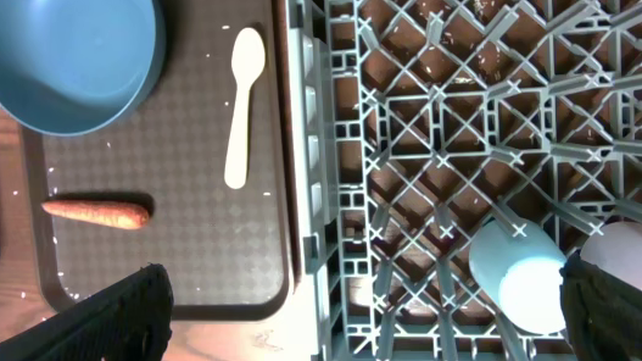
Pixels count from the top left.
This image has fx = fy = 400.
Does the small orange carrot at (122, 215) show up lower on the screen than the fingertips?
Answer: No.
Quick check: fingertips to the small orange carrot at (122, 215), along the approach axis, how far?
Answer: 0.272 metres forward.
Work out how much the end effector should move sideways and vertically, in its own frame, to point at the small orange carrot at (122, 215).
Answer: Move 0.248 metres left and 0.160 metres down.
